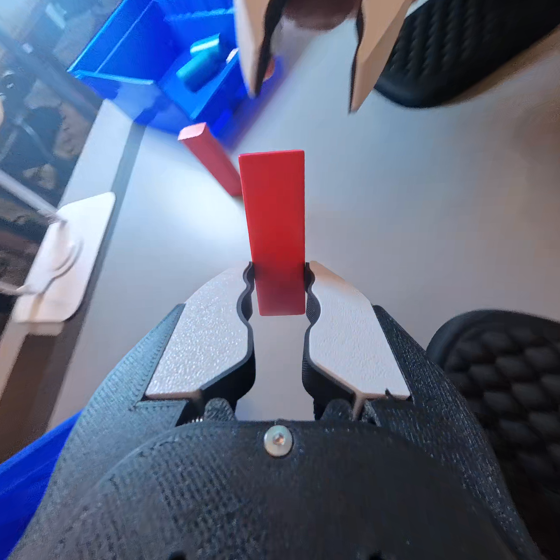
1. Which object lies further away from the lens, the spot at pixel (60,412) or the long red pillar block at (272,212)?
The spot at pixel (60,412).
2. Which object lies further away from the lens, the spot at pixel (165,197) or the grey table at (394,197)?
The spot at pixel (165,197).
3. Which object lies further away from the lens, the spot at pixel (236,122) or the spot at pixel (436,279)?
The spot at pixel (236,122).
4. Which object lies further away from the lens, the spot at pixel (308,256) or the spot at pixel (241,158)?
The spot at pixel (308,256).
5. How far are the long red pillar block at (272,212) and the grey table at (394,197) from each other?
6.7 inches.
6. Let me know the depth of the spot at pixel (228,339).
3.1 inches.
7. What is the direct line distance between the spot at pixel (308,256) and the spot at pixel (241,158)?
5.9 inches.
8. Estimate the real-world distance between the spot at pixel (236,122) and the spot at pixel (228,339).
15.1 inches.
